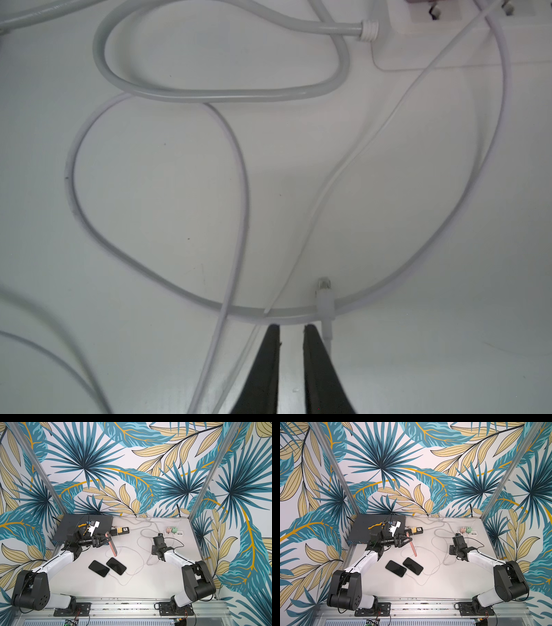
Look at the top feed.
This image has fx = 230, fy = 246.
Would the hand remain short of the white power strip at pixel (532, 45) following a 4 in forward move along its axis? yes
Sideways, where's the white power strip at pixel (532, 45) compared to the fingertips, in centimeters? right: 17.4 cm
